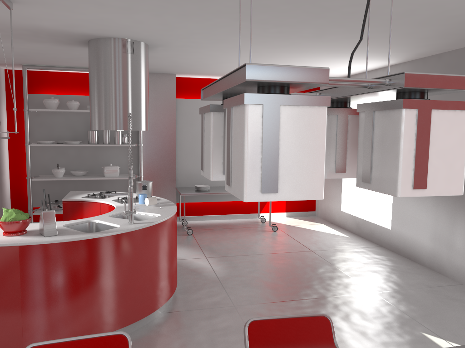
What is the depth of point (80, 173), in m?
6.335
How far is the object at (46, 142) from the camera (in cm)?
602.8
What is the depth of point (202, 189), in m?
6.643
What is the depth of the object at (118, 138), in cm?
623.0
